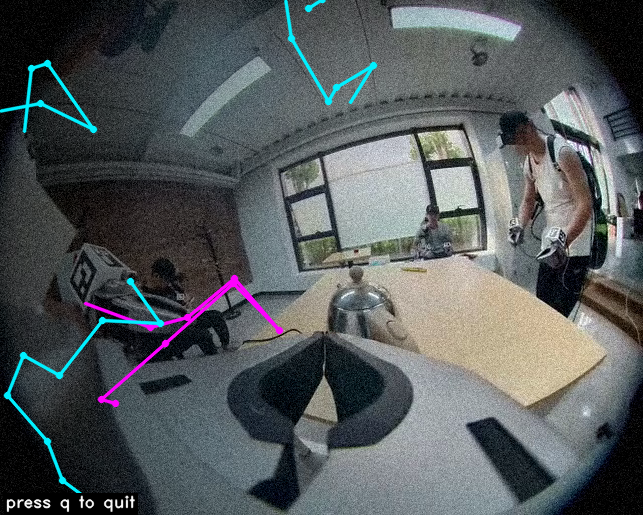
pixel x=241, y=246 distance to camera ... 3.02 m
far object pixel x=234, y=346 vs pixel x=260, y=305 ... pixel x=260, y=305
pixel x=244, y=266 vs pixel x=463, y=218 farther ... pixel x=244, y=266
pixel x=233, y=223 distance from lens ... 2.86 m
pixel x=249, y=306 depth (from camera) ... 2.70 m
